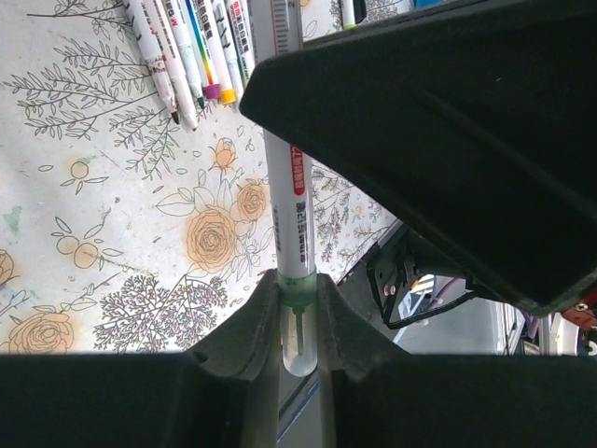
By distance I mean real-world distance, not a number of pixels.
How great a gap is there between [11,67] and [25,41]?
0.045ft

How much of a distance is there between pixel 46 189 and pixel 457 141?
0.181m

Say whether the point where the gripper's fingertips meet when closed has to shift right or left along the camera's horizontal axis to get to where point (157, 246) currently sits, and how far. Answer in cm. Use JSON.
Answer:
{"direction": "left", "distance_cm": 8.2}

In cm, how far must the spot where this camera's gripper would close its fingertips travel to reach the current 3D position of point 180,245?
11.6

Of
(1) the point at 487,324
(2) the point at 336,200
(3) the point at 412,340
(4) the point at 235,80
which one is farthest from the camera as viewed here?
(1) the point at 487,324

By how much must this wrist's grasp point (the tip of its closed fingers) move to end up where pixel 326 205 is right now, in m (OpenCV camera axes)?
(0.022, -0.036, 0.199)

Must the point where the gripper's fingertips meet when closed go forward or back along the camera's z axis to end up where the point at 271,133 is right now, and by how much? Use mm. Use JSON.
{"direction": "back", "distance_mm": 50}

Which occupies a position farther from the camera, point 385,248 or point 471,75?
point 385,248

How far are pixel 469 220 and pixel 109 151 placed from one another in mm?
183

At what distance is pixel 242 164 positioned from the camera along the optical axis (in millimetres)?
273

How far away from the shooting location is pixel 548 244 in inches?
3.24

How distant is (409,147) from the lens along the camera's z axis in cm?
8.4

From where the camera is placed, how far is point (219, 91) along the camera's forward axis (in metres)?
0.248

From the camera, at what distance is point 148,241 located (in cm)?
22.5

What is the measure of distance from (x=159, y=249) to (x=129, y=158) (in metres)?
0.053

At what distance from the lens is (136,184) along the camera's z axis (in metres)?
0.218

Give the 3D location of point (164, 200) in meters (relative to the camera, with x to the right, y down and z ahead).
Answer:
(-0.077, -0.014, 0.231)

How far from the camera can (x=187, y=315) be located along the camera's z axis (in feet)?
0.808

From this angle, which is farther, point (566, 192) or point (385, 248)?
point (385, 248)

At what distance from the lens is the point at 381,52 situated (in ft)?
0.252

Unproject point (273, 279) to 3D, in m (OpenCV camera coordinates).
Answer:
(-0.008, 0.018, 0.130)

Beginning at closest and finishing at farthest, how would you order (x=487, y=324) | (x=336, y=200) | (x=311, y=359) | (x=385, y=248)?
(x=311, y=359) < (x=336, y=200) < (x=385, y=248) < (x=487, y=324)

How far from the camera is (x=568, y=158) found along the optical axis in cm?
7.7

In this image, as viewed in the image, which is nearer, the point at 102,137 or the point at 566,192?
the point at 566,192

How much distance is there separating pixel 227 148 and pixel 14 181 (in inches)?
4.75

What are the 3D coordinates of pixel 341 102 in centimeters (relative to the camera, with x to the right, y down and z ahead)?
(0.9, -2.5, 8.3)
